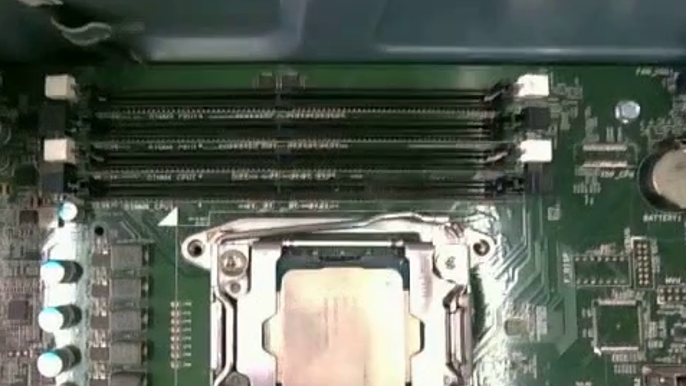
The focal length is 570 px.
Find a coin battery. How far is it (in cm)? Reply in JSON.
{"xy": [680, 176], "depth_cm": 18.5}
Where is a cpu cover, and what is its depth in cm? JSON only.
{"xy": [243, 337], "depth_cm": 18.0}
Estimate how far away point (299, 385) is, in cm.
17.7
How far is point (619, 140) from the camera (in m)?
0.192
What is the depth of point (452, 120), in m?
0.189
